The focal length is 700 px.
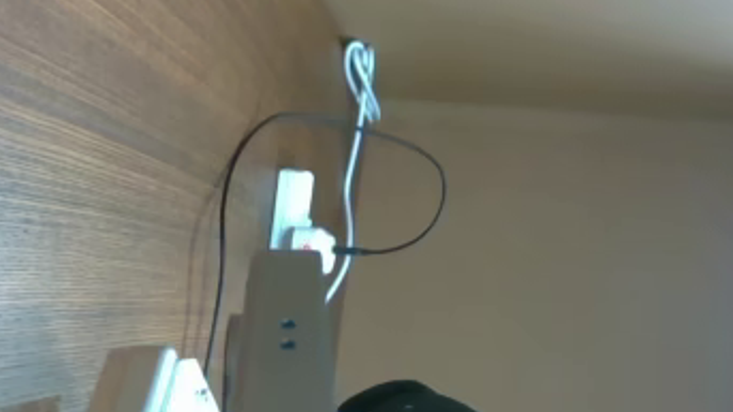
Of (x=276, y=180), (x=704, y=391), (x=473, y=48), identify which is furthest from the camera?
(x=704, y=391)

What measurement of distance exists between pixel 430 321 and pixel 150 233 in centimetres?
68.3

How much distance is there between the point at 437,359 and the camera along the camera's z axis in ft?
3.427

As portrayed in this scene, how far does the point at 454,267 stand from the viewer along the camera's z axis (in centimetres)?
105.9

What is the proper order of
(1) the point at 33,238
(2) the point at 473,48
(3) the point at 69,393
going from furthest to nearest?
1. (2) the point at 473,48
2. (3) the point at 69,393
3. (1) the point at 33,238

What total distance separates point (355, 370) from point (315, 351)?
988mm

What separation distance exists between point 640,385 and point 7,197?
931 mm

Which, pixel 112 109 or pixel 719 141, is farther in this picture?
pixel 719 141

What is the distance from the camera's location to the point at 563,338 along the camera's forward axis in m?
1.028

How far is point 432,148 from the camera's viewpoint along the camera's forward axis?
1.085 m

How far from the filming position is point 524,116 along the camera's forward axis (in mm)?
1076

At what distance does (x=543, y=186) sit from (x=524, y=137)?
78 mm

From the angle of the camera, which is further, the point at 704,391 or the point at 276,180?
the point at 704,391

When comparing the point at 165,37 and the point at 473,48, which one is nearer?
the point at 165,37

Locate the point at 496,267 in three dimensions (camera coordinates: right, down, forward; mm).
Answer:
(188, 94, 1052)

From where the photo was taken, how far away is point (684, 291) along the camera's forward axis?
1.016 meters

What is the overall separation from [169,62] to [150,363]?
0.262m

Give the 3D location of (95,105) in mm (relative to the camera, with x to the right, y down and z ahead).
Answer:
(-143, -53, 356)

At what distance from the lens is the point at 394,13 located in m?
0.794

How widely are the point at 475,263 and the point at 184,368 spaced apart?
0.857 meters

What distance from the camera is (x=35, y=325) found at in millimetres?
319

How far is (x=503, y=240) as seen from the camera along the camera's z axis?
3.465ft

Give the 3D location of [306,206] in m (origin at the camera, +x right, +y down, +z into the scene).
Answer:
(-0.062, 0.001, 0.700)
